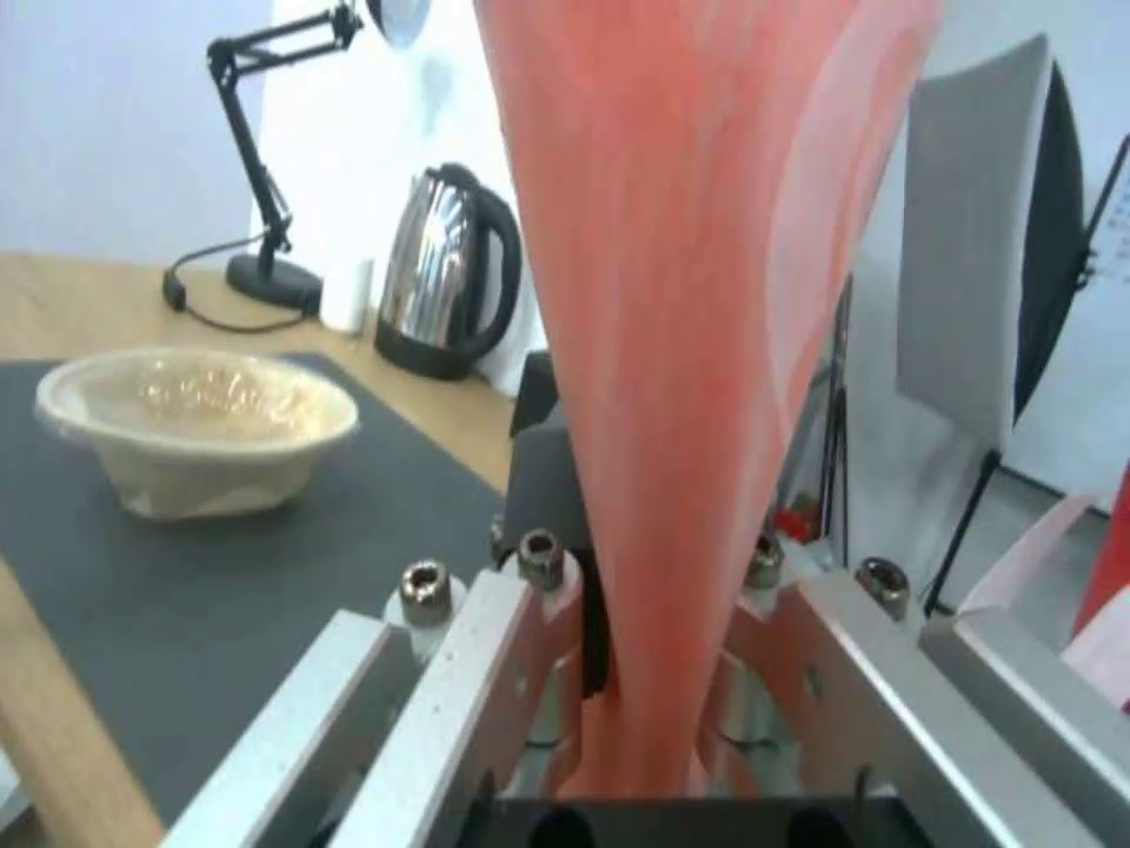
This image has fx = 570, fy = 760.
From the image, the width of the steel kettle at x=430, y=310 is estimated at 18.9 centimetres.
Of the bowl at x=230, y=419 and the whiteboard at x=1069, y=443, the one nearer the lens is the bowl.
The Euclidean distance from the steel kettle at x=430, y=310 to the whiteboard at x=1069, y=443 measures 239.3 centimetres.
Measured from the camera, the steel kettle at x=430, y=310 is 83.2 centimetres away.
